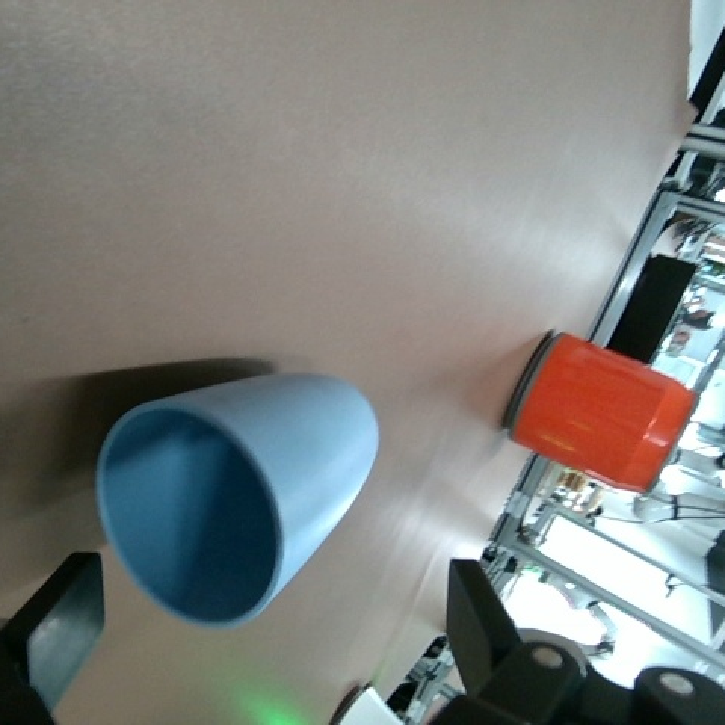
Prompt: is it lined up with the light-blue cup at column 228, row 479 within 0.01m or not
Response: no

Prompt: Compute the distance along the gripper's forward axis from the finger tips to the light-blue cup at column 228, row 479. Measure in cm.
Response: around 7.1cm

